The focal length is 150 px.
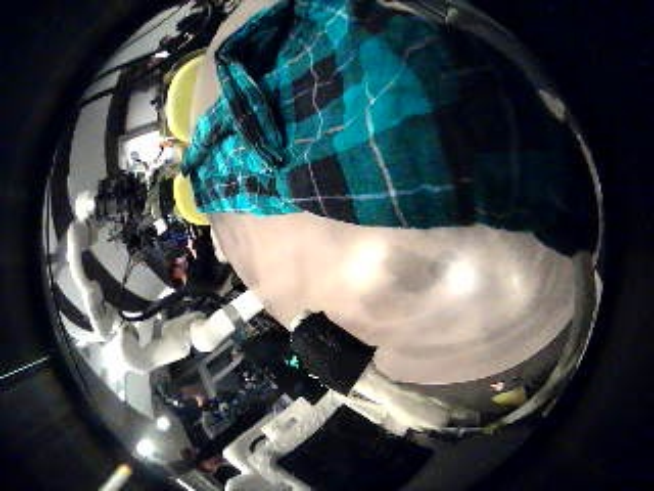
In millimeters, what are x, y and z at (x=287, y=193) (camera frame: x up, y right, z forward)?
(33, -24, 102)

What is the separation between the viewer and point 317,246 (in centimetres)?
17.8

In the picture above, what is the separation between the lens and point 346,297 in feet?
0.61

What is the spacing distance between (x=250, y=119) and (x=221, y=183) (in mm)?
183

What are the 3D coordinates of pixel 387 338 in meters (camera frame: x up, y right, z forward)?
(-0.127, 0.085, 0.171)

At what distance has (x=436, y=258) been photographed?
10.3 cm

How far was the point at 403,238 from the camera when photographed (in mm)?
114

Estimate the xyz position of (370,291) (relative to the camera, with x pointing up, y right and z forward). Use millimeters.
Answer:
(-54, 52, 157)

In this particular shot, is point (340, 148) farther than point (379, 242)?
No

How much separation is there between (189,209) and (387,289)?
3.852 ft

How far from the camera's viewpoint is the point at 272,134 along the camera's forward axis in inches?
3.73

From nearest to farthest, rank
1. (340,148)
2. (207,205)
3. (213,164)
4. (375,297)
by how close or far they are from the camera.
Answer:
(340,148) → (375,297) → (213,164) → (207,205)

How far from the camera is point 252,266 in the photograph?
0.35m

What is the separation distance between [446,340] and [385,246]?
0.13 m

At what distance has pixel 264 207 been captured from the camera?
174mm

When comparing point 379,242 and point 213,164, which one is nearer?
point 379,242

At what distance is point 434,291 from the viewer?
0.11 m

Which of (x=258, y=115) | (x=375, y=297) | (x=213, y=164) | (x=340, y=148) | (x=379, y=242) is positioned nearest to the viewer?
(x=340, y=148)

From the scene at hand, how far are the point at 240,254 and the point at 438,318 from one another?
414mm

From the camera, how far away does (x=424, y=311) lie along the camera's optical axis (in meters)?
0.13

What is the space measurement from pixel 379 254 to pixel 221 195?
270 mm

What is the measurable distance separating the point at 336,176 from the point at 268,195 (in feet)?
0.36

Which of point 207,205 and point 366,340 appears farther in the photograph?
point 207,205
